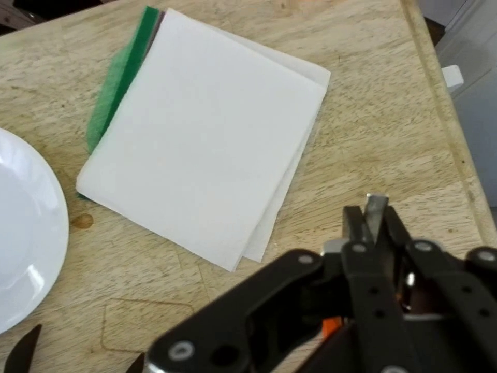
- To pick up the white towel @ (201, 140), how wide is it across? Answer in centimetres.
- About 15.1 cm
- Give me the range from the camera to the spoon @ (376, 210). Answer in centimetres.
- About 16.0 cm
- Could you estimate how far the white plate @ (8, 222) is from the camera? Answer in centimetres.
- About 29.9 cm
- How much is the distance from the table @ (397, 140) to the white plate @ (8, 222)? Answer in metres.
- About 0.316 m
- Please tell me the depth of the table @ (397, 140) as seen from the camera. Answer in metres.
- About 0.308 m
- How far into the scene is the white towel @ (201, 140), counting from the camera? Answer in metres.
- About 0.303 m
